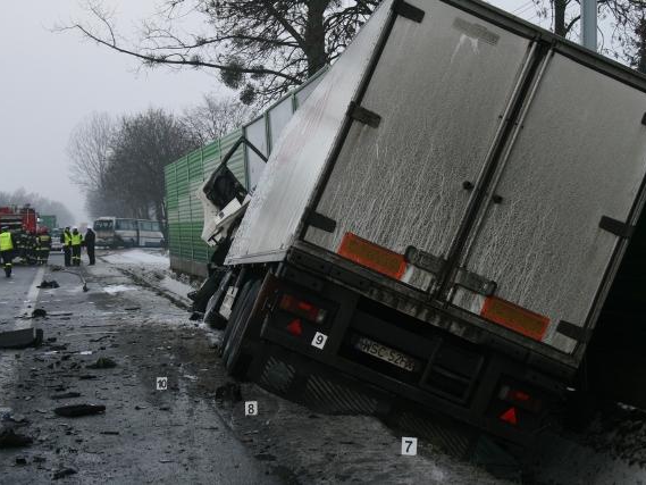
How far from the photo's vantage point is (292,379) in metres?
5.39

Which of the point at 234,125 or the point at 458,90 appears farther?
the point at 234,125

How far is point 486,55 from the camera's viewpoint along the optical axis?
492cm

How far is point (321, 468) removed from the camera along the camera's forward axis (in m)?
4.71

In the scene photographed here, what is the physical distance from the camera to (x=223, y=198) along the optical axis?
1167cm

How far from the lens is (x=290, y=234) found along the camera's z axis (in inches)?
203

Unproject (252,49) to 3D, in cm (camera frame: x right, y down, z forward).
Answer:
(-188, -516, 1981)

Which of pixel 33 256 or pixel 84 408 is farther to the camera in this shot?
pixel 33 256

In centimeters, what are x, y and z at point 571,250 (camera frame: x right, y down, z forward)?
(166, 5, 496)

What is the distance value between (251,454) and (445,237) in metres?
1.94

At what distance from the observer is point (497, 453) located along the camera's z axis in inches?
207

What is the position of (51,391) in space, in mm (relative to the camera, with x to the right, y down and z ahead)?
(-2489, 1364, 6795)

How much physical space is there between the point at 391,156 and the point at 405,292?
0.92 metres

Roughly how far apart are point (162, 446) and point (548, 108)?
3.48 m

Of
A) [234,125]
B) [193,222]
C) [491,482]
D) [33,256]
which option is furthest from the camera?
[234,125]

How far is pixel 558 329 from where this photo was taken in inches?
196

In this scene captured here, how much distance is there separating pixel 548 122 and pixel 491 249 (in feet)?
3.06

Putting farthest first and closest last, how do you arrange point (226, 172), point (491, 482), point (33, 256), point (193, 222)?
1. point (33, 256)
2. point (193, 222)
3. point (226, 172)
4. point (491, 482)

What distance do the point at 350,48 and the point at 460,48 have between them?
148cm

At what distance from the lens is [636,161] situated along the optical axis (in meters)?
4.98

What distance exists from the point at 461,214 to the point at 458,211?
27 millimetres

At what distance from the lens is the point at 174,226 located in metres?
24.9
